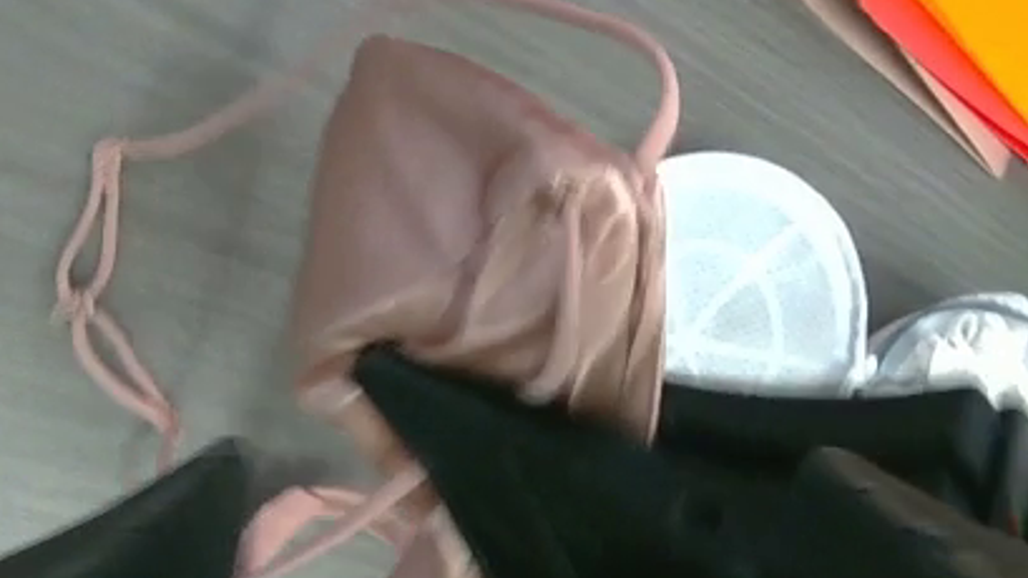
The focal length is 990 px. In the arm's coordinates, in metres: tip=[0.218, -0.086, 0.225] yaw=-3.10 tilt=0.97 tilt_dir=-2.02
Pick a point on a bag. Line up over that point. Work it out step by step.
Bag: at (486, 239)
Spot straight below the gripper: (174, 360)
Offset right in the picture ≈ 0.010 m
Offset up in the picture ≈ 0.035 m
Picture right, in the arm's axes = (cos(yaw), sin(yaw)) = (cos(-3.10), sin(-3.10)) = (-0.999, -0.042)
Picture up, in the arm's axes = (-sin(yaw), cos(yaw)) = (0.042, -0.999)
Move = offset right × picture right + offset up × picture up = 0.010 × (-0.999, -0.042) + 0.035 × (0.042, -0.999) = (-0.009, -0.035) m
New position = tip + move = (0.218, -0.086) + (-0.009, -0.035) = (0.209, -0.121) m
Distance to move = √((-0.009)² + (-0.035)²) = 0.036 m
Lined up to begin with (within 0.02 m)? 0.036 ≥ 0.02, so no
